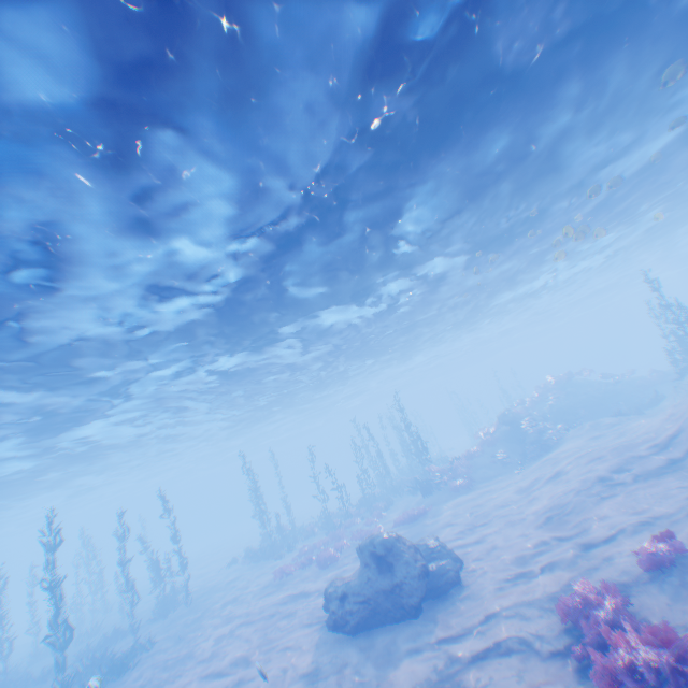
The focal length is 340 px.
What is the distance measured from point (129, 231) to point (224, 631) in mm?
17642

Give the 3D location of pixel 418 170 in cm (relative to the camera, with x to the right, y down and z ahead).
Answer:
(242, -562, 1114)

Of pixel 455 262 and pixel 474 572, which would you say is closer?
pixel 474 572

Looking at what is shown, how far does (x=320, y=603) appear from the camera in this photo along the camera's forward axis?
14703mm

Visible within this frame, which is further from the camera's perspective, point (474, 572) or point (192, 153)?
point (474, 572)

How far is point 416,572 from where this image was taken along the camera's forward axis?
37.0ft

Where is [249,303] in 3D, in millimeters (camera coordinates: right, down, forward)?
(-4129, -1770, 15102)

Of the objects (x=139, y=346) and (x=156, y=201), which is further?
(x=139, y=346)

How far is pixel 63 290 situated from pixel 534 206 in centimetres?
1942

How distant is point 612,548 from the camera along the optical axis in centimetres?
970

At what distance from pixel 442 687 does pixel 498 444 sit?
896 inches

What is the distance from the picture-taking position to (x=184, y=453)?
4550 cm

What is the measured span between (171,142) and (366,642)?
14.5 m

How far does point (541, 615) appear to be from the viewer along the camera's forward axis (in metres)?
8.59

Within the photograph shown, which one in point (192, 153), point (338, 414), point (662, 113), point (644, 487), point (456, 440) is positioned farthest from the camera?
point (338, 414)

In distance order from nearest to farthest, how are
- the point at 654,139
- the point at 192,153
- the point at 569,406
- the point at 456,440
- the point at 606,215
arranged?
1. the point at 192,153
2. the point at 654,139
3. the point at 606,215
4. the point at 569,406
5. the point at 456,440

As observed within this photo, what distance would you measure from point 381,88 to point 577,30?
209 inches

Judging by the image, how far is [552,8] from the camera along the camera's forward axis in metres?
7.76

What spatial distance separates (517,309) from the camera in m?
39.1

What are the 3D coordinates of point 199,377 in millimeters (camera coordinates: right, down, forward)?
(-8971, 2101, 21344)

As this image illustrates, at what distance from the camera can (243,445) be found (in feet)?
203

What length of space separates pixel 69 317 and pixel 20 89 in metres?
7.68

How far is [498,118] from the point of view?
1033 cm
